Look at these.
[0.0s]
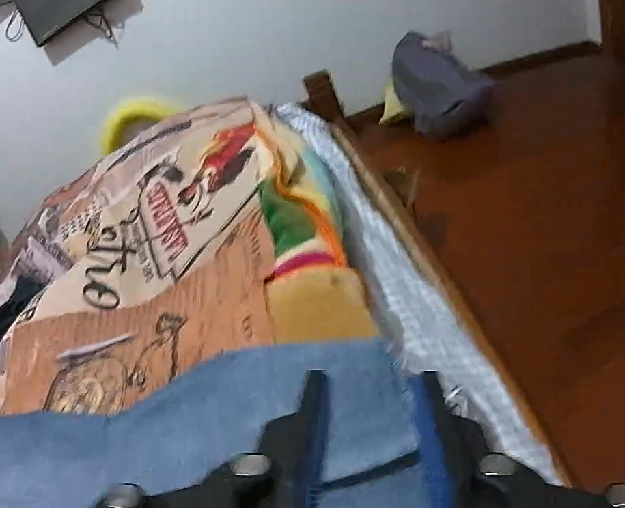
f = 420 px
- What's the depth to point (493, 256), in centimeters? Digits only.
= 104.0
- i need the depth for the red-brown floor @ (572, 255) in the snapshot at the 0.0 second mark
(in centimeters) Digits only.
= 93.6
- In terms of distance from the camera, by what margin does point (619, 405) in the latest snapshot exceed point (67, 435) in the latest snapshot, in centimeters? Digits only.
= 29.9
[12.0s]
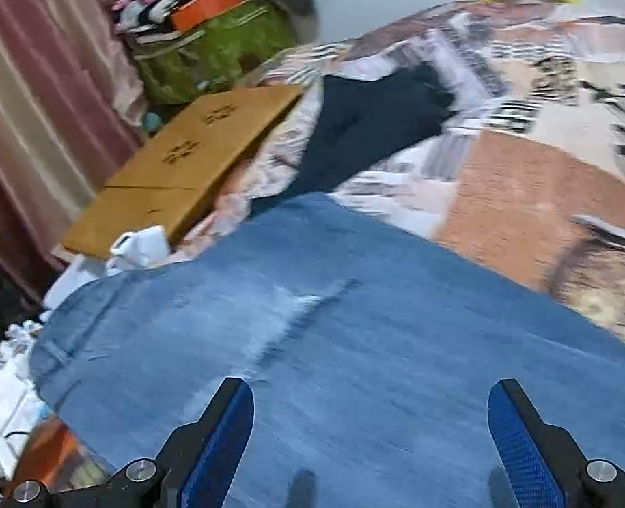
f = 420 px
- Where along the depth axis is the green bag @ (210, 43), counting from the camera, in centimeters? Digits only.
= 142.1
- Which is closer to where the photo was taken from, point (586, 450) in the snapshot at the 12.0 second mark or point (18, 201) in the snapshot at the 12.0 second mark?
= point (586, 450) in the snapshot at the 12.0 second mark
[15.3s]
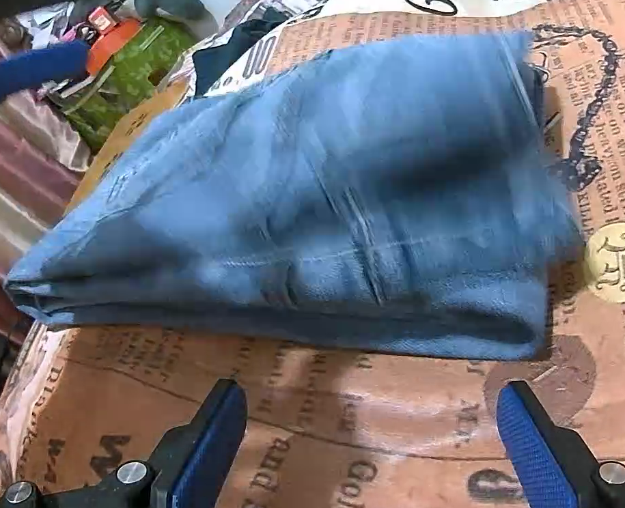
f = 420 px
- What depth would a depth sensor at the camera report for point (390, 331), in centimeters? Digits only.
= 14.2
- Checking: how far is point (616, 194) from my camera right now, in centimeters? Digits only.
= 14.8
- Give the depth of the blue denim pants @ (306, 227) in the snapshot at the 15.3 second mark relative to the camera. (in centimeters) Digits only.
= 13.9
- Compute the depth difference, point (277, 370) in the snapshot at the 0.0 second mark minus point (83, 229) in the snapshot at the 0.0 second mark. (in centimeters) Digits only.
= -48.2
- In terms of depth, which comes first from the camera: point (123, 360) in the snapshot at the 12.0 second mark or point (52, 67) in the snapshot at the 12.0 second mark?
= point (123, 360) in the snapshot at the 12.0 second mark
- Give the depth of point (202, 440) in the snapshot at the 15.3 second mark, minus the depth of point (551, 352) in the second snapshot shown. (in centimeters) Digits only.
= -10.0
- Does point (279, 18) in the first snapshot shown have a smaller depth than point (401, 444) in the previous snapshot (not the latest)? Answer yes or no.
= no
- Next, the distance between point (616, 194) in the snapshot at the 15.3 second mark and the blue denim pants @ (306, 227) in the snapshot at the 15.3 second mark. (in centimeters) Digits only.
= 13.4
